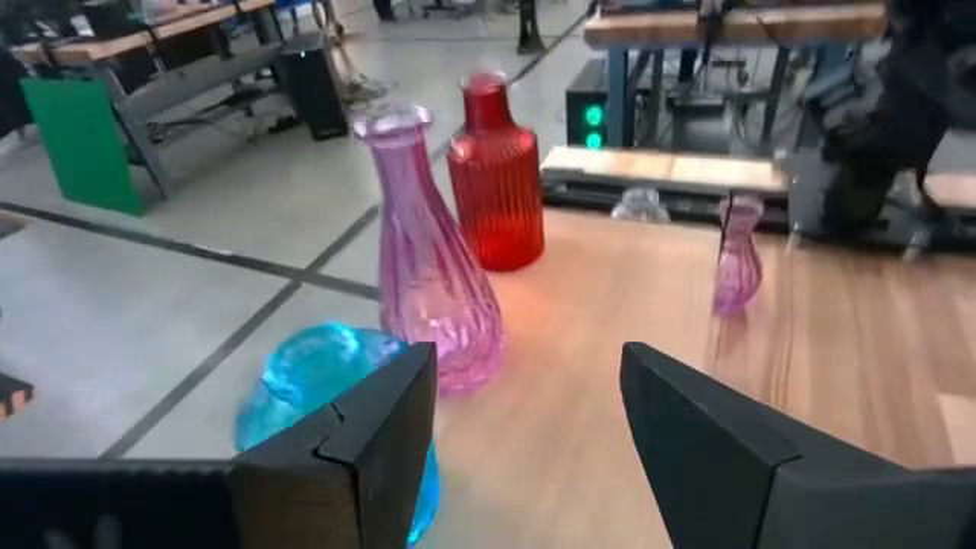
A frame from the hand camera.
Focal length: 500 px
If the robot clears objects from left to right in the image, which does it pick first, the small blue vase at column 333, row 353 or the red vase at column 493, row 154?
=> The small blue vase.
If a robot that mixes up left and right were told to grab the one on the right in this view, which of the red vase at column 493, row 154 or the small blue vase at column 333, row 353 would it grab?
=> The small blue vase.
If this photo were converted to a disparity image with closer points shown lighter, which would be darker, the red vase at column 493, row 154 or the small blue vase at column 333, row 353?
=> The red vase.
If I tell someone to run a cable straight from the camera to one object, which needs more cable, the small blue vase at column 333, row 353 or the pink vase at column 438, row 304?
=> The pink vase.
